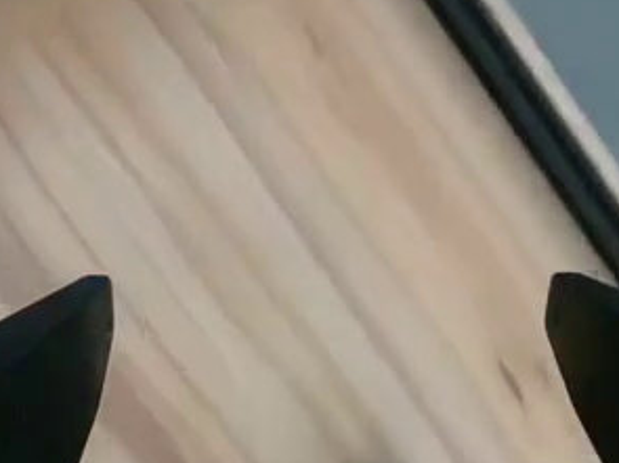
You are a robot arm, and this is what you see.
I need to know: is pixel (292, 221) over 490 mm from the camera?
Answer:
No
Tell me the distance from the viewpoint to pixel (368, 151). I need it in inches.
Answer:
That's 15 in.
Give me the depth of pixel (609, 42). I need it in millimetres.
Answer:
Pixel (609, 42) sits about 1345 mm away.
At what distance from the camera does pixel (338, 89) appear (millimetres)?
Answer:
Roughly 364 mm from the viewpoint.
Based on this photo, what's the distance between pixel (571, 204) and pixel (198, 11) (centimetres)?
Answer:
Roughly 23 cm in a straight line.
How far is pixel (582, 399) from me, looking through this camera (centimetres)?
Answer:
10 cm or so.
